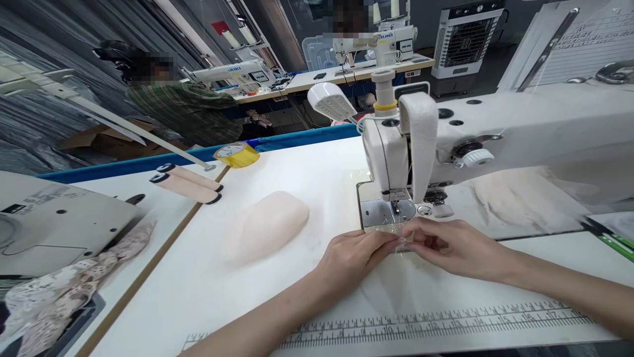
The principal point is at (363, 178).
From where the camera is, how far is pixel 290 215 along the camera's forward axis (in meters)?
0.274

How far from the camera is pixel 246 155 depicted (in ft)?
1.483

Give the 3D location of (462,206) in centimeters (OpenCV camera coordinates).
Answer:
(17.4, 6.5, 27.8)

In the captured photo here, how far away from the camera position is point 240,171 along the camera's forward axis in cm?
45.4

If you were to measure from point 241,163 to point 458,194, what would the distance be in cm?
57.0

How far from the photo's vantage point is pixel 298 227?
0.921 ft

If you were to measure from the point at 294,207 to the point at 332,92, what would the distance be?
24.8 cm

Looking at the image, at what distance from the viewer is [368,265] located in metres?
0.189

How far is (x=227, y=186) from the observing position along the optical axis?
42.1 centimetres

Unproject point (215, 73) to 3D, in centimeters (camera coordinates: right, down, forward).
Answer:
(-98.3, -92.2, 104.7)

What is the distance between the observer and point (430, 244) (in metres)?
0.220

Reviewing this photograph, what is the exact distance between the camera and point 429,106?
0.071 metres

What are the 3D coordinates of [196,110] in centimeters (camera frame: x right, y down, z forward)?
(-98.7, -53.9, 93.5)

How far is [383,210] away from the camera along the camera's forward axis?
291 mm
